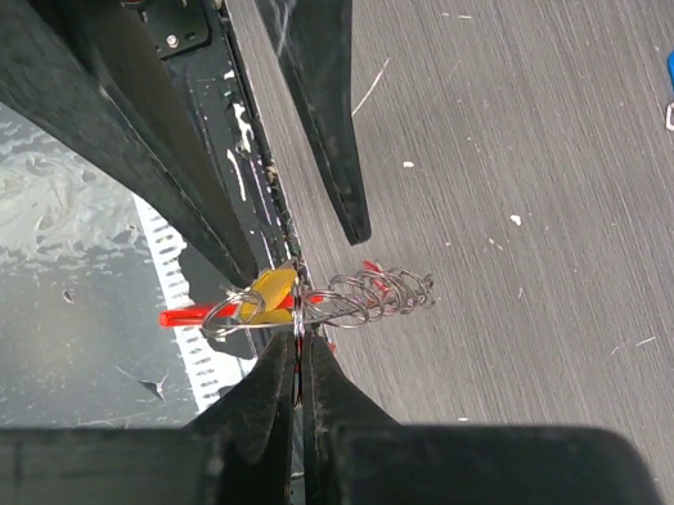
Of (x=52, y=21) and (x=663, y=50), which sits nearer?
(x=52, y=21)

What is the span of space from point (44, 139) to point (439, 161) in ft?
1.22

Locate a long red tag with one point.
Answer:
(184, 315)

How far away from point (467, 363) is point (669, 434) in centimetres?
18.3

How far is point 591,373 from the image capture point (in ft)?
1.47

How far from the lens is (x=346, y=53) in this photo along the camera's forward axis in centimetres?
9.3

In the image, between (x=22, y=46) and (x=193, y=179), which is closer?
(x=22, y=46)

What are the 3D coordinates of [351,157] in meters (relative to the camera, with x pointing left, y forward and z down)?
(-0.003, 0.109, -0.020)

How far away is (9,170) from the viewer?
47.5 centimetres

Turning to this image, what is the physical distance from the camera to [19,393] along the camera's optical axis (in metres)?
0.47

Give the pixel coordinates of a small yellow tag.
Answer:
(269, 287)

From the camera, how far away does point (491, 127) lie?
0.46 metres

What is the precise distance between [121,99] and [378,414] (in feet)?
0.23

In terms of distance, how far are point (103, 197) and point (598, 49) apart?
463mm

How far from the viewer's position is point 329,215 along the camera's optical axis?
18.18 inches

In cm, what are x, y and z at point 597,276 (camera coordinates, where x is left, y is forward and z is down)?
(-22.6, 45.0, 2.2)

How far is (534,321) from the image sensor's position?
0.45 meters

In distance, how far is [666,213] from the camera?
44.9 cm

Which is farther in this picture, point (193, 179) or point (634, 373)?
point (634, 373)
